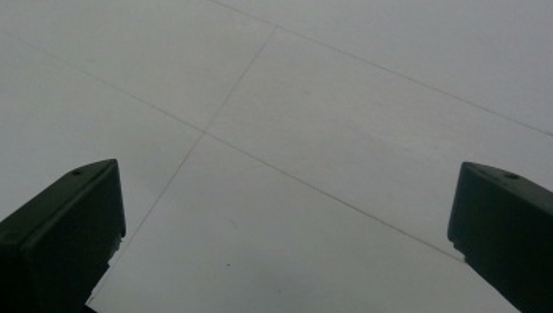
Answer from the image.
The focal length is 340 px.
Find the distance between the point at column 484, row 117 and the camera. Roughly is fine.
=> around 21 cm
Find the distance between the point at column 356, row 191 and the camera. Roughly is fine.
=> around 19 cm
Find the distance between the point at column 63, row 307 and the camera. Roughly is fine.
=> around 6 cm
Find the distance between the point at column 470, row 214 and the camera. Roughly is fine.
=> around 9 cm
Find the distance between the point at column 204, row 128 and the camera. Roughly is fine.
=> around 20 cm
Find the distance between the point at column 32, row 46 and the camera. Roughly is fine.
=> around 23 cm
